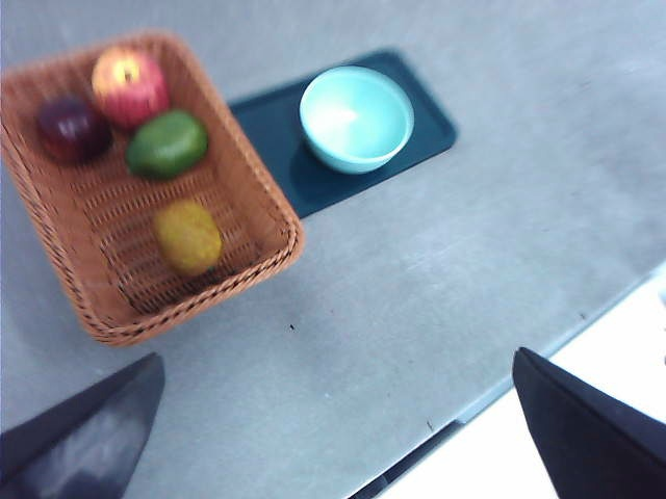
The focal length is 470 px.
<question>Seen through the back of a slide of this image, which side holds the yellow-brown fruit, left or right?</question>
<answer>right</answer>
<question>If a pan meant to centre the yellow-brown fruit went the right way but far too far, which edge of the view would the yellow-brown fruit drift toward, right or left?</question>
<answer>right</answer>
